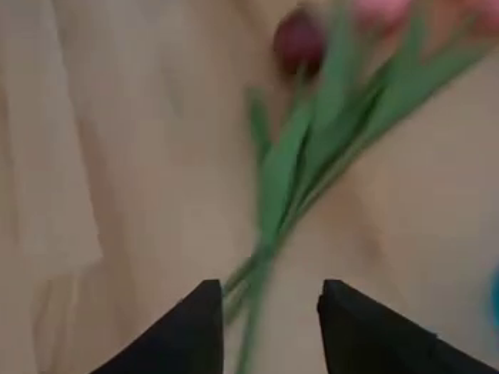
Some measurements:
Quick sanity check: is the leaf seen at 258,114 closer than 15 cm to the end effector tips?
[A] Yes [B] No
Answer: B
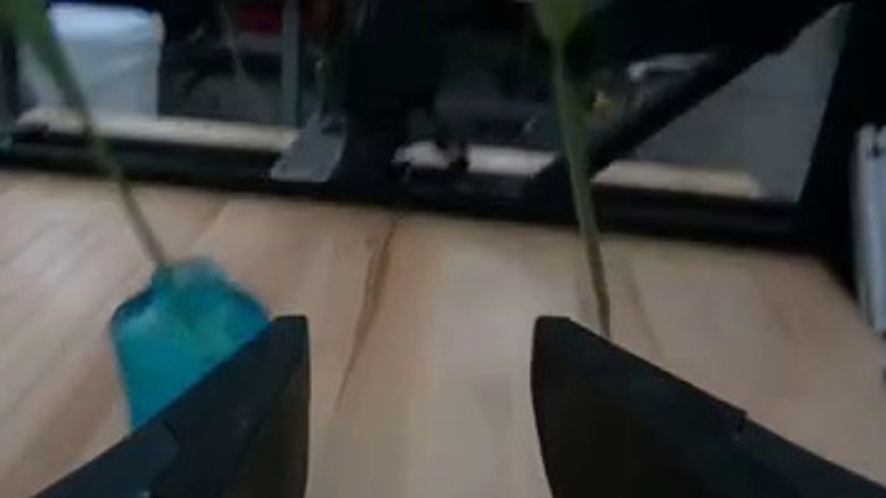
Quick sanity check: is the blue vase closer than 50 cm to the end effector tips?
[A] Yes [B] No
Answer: A
